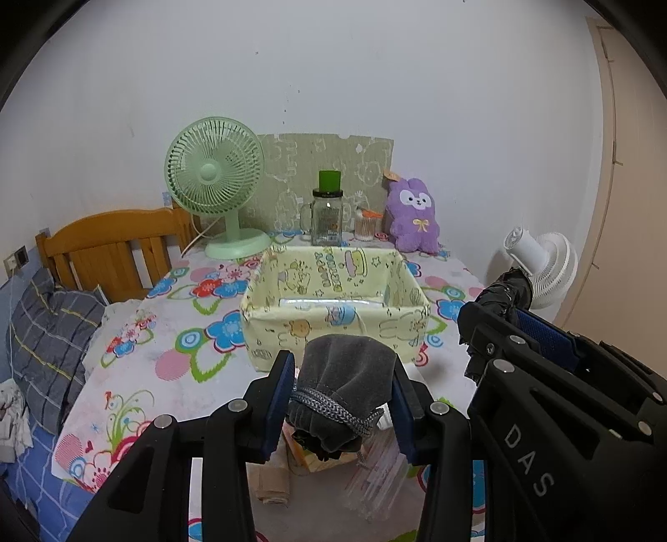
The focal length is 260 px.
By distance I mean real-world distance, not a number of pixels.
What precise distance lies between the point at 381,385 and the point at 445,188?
74.9cm

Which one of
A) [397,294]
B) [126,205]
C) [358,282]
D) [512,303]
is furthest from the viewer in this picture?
[126,205]

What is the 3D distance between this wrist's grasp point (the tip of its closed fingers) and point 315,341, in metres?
0.02

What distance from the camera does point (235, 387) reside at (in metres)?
0.27

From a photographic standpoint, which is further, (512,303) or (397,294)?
(397,294)

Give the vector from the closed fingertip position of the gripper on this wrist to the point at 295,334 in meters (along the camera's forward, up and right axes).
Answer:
(0.118, -0.007, -0.040)

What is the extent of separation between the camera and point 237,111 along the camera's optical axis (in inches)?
20.37

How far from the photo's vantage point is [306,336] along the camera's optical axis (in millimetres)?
251

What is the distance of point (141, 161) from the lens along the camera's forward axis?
529mm

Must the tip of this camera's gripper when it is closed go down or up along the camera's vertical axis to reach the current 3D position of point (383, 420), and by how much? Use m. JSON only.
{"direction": "down", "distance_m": 0.076}

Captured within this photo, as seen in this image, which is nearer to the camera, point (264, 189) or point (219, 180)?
point (219, 180)

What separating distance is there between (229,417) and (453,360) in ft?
1.03

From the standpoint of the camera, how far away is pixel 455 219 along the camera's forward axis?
29.06 inches

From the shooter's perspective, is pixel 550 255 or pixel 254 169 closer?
pixel 254 169

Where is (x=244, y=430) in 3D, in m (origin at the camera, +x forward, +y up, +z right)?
(0.069, -0.044, -0.029)

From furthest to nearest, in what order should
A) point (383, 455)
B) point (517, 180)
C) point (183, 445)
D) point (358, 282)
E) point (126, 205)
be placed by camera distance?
point (517, 180)
point (126, 205)
point (358, 282)
point (383, 455)
point (183, 445)

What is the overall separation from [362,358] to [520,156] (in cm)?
95.0

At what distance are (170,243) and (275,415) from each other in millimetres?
805

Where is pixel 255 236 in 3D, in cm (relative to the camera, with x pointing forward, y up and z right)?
(61.7, 14.0, -20.4)

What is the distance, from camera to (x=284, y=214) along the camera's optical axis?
2.266 feet

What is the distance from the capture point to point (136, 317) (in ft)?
1.14

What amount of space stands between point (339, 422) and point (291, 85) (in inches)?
28.44

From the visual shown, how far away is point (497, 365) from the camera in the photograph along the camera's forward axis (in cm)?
6.4

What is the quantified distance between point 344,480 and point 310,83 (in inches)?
30.65

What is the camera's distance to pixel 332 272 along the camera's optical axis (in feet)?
1.23

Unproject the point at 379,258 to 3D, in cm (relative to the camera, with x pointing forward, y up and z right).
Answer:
(37.0, 4.8, 6.3)

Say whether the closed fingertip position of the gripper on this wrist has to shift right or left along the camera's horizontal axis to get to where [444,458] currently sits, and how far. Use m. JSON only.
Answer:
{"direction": "right", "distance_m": 0.029}
